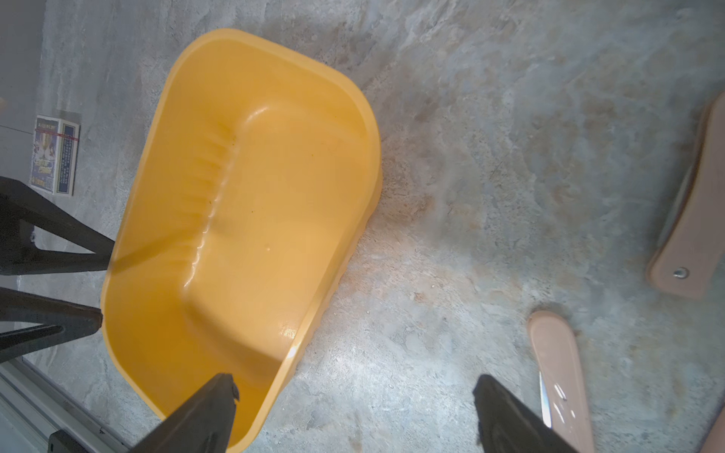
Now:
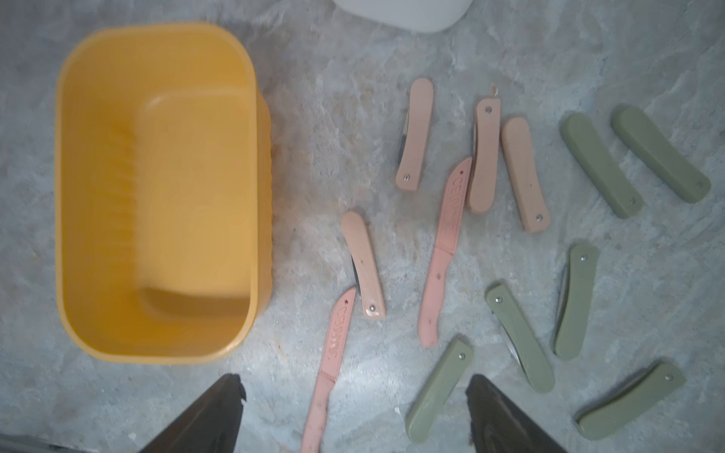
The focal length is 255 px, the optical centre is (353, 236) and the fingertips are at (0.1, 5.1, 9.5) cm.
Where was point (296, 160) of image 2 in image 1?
[458, 219]
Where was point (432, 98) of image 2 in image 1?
out of view
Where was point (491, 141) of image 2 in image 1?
out of view
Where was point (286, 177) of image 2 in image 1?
[438, 242]
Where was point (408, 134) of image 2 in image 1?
[693, 195]
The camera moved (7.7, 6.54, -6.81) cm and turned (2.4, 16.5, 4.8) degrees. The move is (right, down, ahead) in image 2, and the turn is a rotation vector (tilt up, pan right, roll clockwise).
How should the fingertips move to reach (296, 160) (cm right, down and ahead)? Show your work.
Same point in image 1: (458, 219)
Lens distortion: small
Without the rotation = (458, 219) rotated by (-2.4, -16.5, -4.8) degrees = (378, 225)
Disparity in x = 378 - 296 = 82 px
Pixels from centre = 378 - 353 = 25 px
Depth = (focal length · move right - pixels from centre · move ahead) / disparity = (255 · 7.7 - 25 · (-6.81)) / 82 = (1963.5 - (-170.25)) / 82 = 2133.75 / 82 = 26.0 cm
Right of the camera ≈ -5.7 cm
Down from the camera ≈ -7.3 cm
Offset = (right, down, depth) - fingertips = (-5.7, -7.3, 26.0) - (0.1, 5.1, 9.5) = (-5.8, -12.4, 16.5) cm
Between the fingers? no
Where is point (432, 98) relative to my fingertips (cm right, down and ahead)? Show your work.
Same point in image 1: out of view, so can't triangulate
Estimated depth ≈ 24.3 cm
Right of the camera ≈ 7.6 cm
Down from the camera ≈ -12.3 cm
Offset = (right, down, depth) - fingertips = (7.6, -12.3, 24.3) - (0.1, 5.1, 9.5) = (7.5, -17.4, 14.8) cm
Between the fingers? no
